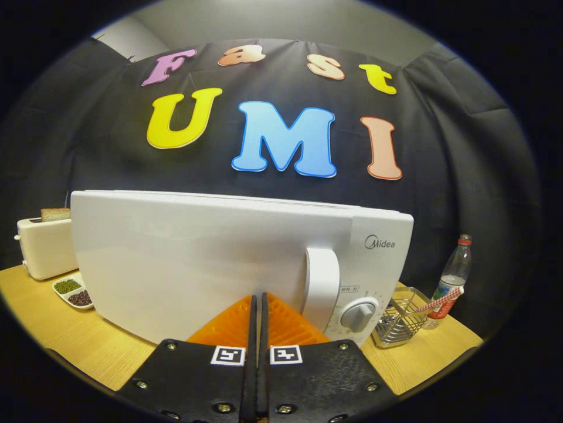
- How far do you reckon the microwave @ x=210, y=258 is from pixel x=179, y=292?
a) 2.1 in b) 3.9 in
- a) 2.1 in
- delta depth pixel x=229, y=124 vs the microwave @ x=210, y=258?
a) 12.7 in b) 18.3 in c) 8.8 in d) 26.5 in
- b) 18.3 in
- What distance is pixel x=197, y=201 from the camera at?
a) 5.2 in b) 1.6 in c) 2.9 in
- a) 5.2 in
